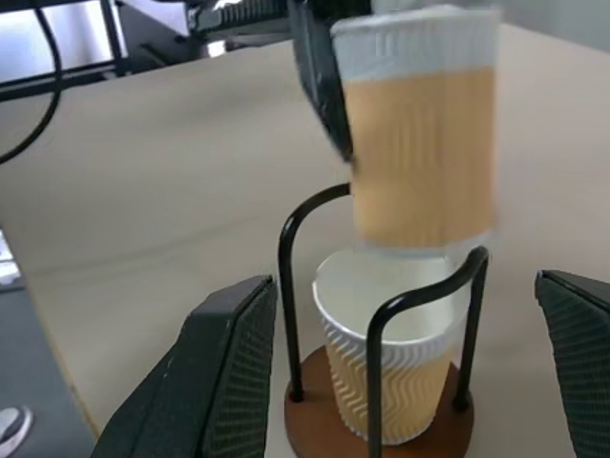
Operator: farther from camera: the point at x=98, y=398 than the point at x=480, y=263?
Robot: yes
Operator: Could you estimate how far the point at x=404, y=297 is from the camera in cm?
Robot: 20.6
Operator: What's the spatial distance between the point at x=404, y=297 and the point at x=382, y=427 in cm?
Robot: 9.5
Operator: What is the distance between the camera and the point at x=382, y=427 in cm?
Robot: 27.1
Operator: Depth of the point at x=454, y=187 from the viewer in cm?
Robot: 21.1
